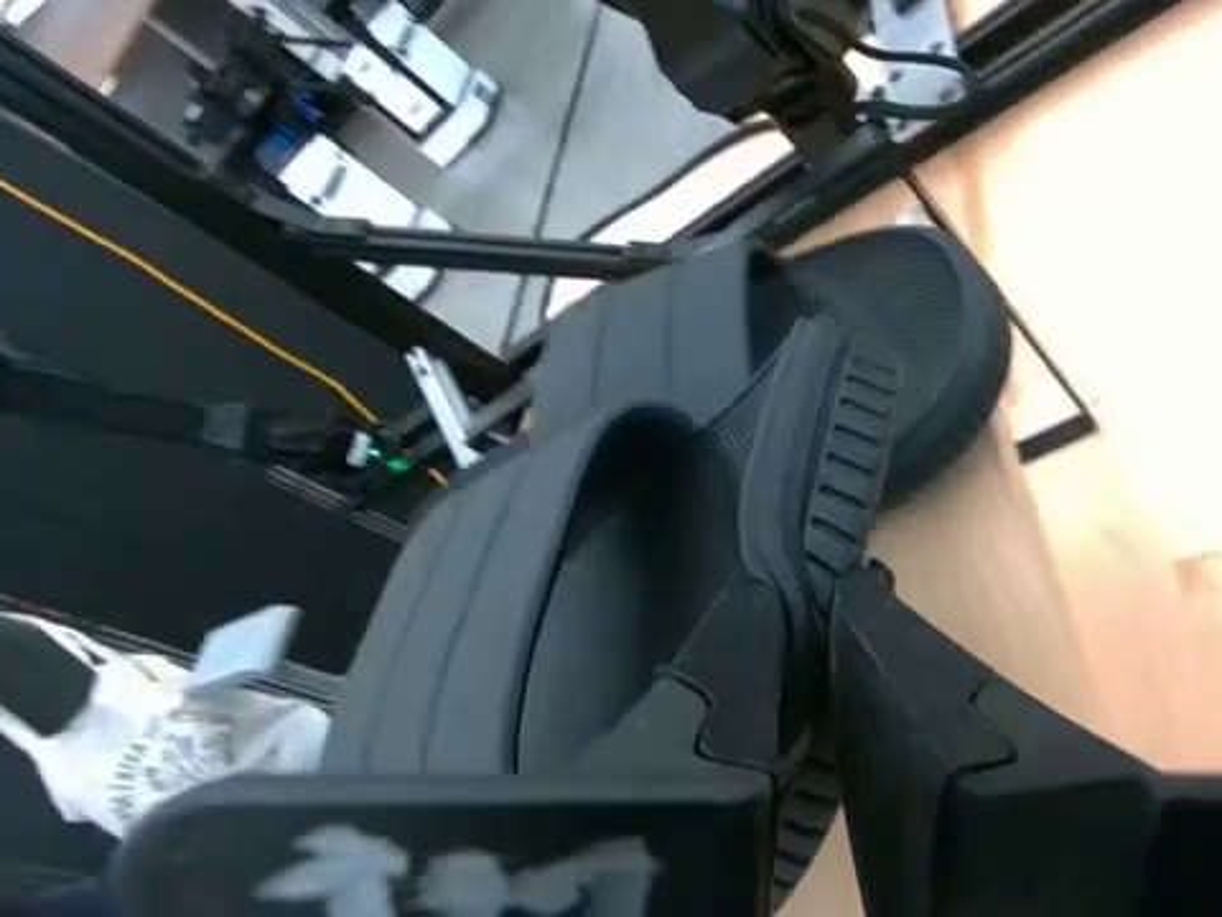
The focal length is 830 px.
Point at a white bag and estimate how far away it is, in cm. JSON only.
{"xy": [148, 742], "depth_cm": 115.6}
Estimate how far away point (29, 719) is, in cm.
110.9
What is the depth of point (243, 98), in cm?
370.4
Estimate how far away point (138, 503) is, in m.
2.07
